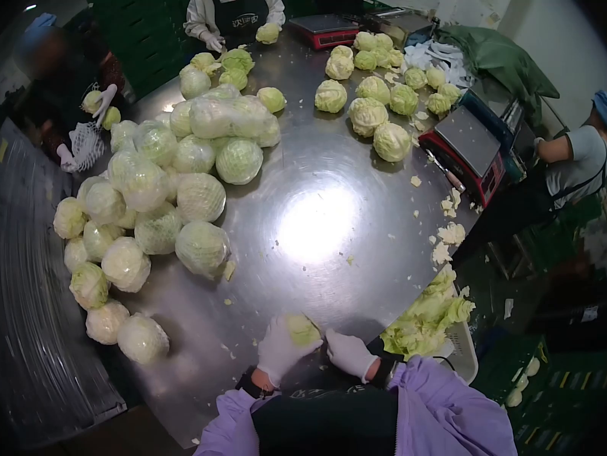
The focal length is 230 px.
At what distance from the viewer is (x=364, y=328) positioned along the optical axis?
517mm

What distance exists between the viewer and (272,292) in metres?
0.548

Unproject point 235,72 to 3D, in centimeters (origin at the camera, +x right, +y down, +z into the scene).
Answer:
(-24.3, -56.1, 68.0)

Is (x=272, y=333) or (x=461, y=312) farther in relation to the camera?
(x=461, y=312)

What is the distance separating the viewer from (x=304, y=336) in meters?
0.416

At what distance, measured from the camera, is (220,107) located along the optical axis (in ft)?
1.489

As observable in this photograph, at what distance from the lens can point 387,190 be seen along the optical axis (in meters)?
0.643

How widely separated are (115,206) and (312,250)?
20.37 inches

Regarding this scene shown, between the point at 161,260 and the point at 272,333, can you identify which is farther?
the point at 161,260

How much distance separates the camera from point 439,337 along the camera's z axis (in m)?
0.823

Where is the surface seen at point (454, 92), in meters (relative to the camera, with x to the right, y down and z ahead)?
(0.671, -0.591, 0.737)

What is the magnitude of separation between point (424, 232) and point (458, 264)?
3.503ft

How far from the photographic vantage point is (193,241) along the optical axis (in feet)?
1.505

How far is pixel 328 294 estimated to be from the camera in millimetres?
546

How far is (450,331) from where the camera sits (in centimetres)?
80.7

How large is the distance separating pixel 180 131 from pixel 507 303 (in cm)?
229.1

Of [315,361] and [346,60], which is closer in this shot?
[315,361]

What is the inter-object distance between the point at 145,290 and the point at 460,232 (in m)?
0.956

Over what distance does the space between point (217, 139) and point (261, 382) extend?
1.864 ft

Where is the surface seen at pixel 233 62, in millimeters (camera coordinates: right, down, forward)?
(-264, -636, 703)

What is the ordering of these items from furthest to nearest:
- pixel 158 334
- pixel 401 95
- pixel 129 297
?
pixel 401 95, pixel 129 297, pixel 158 334

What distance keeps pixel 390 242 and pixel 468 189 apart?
37.9 centimetres

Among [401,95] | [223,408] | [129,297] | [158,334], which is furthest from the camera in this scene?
[401,95]
